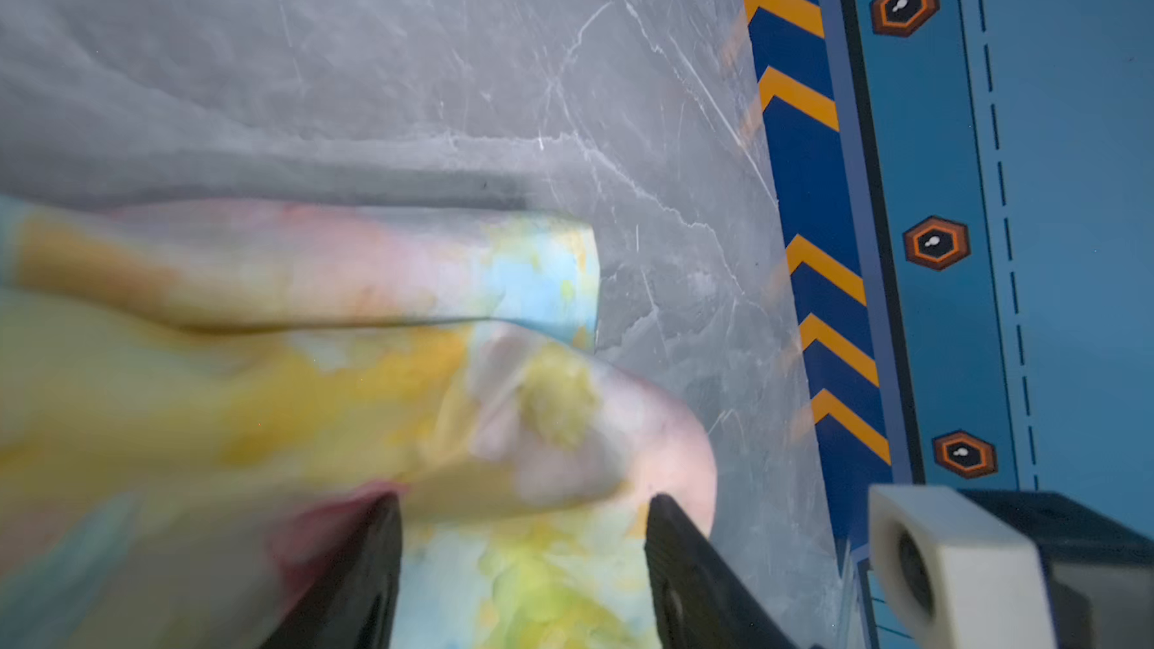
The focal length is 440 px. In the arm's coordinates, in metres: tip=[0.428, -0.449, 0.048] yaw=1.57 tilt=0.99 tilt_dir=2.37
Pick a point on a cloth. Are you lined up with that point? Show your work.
Cloth: pixel (194, 372)
Spot straight below the gripper: (485, 511)
Error right in the image ≈ -0.057 m
Error up in the image ≈ 0.032 m
Image right, in the arm's axes = (cos(yaw), sin(yaw)) = (cos(1.57), sin(1.57)) = (0.001, 1.000)
Image up, in the arm's axes = (-sin(yaw), cos(yaw)) = (-1.000, 0.001)
Move = error right * image right + error up * image up = -0.057 * (0.001, 1.000) + 0.032 * (-1.000, 0.001) = (-0.032, -0.057) m
Target = tip + move = (0.428, -0.449) + (-0.032, -0.057) = (0.396, -0.506) m
Length of the move = sqrt((-0.032)^2 + (-0.057)^2) = 0.065 m
Lined up (within 0.02 m)? 0.065 >= 0.02, so no
